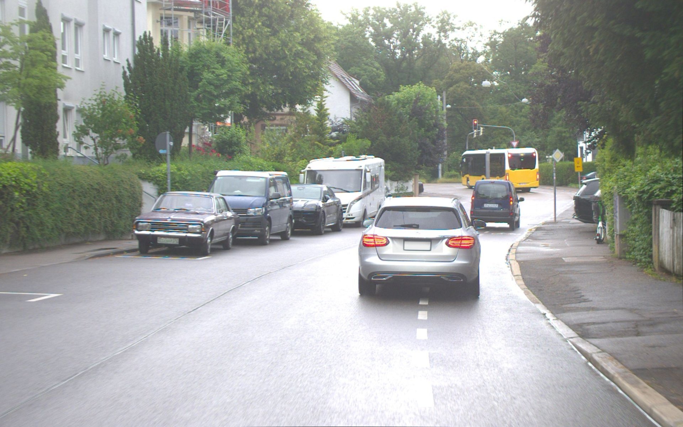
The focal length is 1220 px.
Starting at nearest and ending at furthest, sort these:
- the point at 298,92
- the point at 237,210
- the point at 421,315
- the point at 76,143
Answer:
1. the point at 421,315
2. the point at 237,210
3. the point at 76,143
4. the point at 298,92

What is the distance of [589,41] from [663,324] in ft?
14.6

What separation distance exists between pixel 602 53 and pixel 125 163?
28.6 meters

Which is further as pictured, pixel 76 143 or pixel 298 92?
pixel 298 92

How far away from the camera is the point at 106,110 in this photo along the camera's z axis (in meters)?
33.5

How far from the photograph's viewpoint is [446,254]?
1650 centimetres

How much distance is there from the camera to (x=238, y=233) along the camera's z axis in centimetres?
2985

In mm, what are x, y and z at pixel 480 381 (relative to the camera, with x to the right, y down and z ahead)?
(1191, 1448, 10291)

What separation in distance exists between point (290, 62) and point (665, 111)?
52.9 meters

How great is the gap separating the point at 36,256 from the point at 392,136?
48.8m

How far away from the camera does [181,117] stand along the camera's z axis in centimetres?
4022

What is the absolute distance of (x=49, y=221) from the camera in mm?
26642

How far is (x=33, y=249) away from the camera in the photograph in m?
26.7

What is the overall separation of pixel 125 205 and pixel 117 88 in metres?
10.9

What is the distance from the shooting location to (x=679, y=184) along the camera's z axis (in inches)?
864

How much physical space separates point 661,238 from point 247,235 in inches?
513

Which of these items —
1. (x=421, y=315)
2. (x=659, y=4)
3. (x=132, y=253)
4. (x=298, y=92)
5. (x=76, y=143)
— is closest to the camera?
(x=659, y=4)

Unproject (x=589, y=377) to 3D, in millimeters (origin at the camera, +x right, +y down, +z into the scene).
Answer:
(2154, 1435, 10504)

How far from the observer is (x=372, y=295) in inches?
675

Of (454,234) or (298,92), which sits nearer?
(454,234)

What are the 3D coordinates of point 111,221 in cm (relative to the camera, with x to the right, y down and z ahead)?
(-577, 31, 3085)

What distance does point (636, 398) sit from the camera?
29.9 ft

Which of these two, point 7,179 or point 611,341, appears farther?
point 7,179
